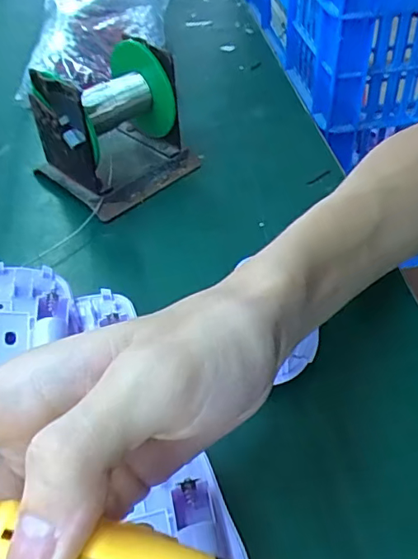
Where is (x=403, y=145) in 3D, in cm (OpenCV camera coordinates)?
(12.2, -8.4, 32.1)

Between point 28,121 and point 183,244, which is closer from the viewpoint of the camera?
point 183,244

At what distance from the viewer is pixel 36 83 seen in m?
0.33

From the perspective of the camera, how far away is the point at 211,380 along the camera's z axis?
143 millimetres

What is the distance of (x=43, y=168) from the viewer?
39.0cm

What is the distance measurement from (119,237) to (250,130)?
155 millimetres

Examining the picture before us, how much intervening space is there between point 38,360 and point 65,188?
0.25 m

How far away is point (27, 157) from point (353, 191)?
0.26 metres

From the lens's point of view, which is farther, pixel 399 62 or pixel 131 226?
pixel 399 62

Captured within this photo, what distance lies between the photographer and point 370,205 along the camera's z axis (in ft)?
0.85

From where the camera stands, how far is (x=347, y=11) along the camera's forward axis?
47.2 cm

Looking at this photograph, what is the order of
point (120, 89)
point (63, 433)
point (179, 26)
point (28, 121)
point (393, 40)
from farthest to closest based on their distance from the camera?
point (179, 26), point (393, 40), point (28, 121), point (120, 89), point (63, 433)

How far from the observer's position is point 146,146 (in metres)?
0.40

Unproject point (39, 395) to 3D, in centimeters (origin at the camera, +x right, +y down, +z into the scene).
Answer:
(-4.7, 3.2, 14.5)

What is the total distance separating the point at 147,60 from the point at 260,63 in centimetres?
19.0

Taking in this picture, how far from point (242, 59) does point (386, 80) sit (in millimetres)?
151

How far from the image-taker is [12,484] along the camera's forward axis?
0.513ft

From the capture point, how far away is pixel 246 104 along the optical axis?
451mm

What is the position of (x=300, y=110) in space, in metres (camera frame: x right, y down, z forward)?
(0.080, -0.148, 0.453)

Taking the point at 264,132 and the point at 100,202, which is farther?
the point at 264,132

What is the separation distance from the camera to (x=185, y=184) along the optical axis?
1.263 ft

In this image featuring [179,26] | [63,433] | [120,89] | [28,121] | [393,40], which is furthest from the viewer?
[179,26]

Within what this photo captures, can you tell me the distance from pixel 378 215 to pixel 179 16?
1.397 feet
